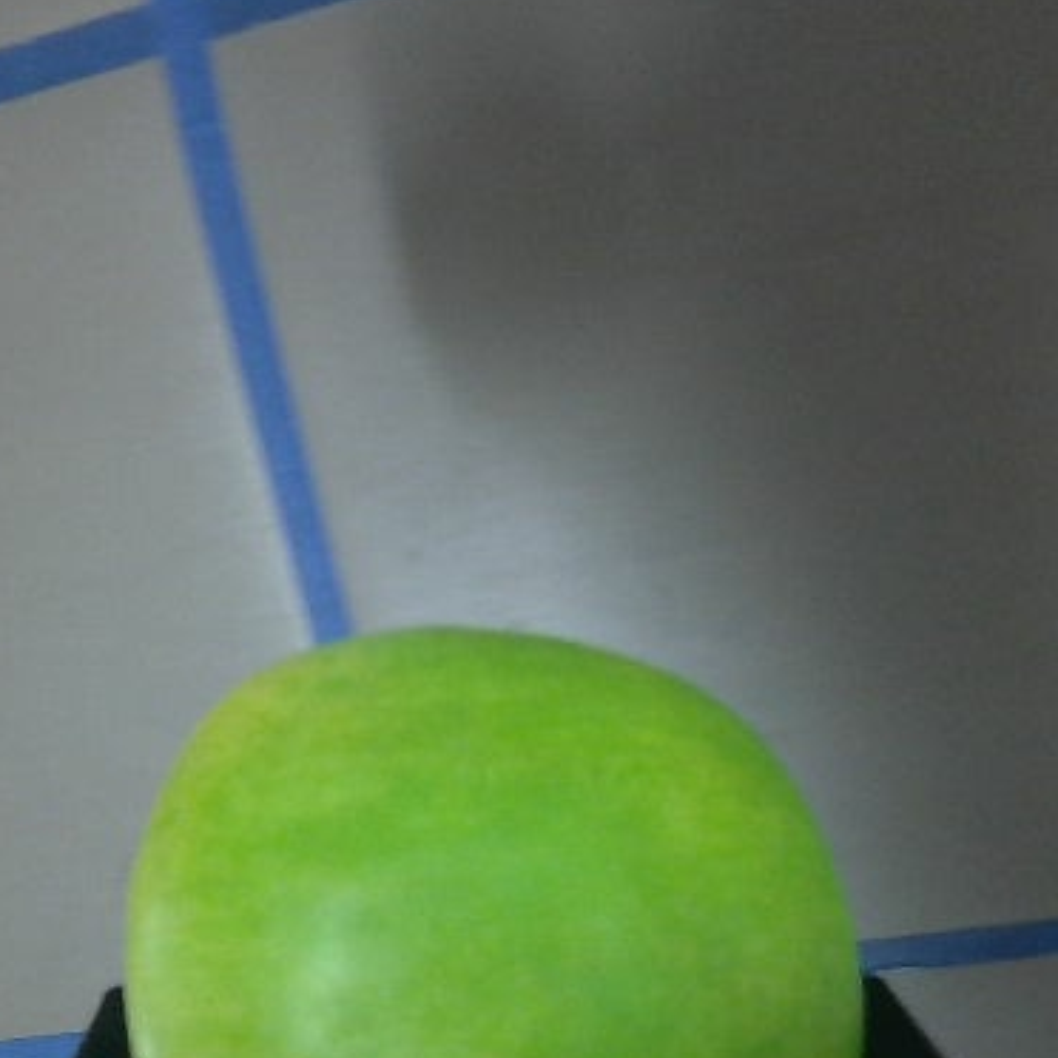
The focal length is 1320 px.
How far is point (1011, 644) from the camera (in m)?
0.29
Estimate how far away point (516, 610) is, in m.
0.30
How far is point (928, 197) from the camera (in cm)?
26.0
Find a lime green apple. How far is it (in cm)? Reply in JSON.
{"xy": [496, 951], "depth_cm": 11.0}
